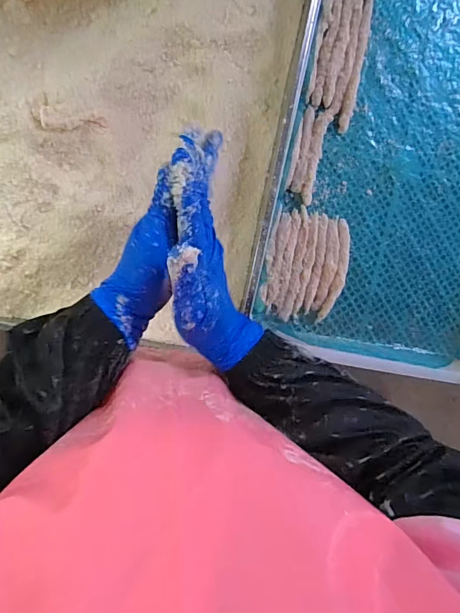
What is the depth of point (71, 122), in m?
0.484
